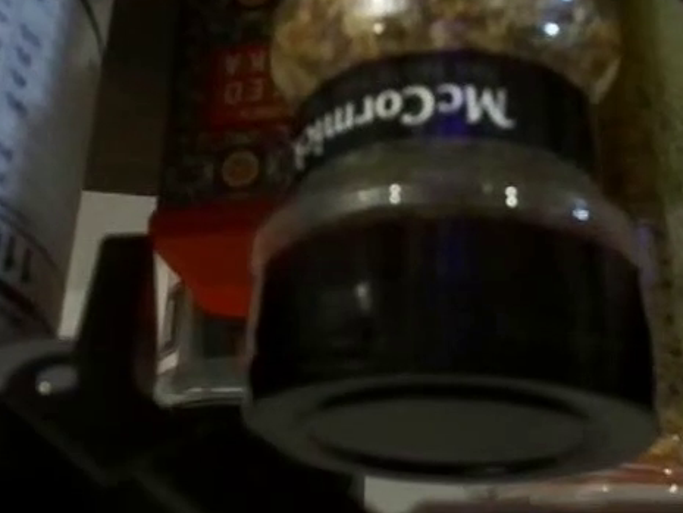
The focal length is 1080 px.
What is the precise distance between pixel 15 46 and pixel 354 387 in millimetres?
70

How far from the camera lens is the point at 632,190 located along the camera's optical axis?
0.736 feet

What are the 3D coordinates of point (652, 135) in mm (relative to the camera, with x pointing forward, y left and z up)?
(231, -65, 26)

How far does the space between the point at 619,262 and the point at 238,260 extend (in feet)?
0.320

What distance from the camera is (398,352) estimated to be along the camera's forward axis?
12.8cm

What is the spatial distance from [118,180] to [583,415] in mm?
266

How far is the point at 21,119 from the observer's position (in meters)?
0.150

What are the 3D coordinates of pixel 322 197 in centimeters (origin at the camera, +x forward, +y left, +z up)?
(14.1, 0.3, 0.8)

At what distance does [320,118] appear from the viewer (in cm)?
15.0

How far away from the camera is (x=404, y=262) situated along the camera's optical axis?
132 millimetres

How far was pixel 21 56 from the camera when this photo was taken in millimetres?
152

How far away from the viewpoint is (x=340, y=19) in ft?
0.487

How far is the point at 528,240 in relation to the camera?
5.24 inches

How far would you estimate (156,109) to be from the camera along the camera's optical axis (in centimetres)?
32.9

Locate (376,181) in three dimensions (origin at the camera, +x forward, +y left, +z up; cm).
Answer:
(13.7, -0.4, 1.0)
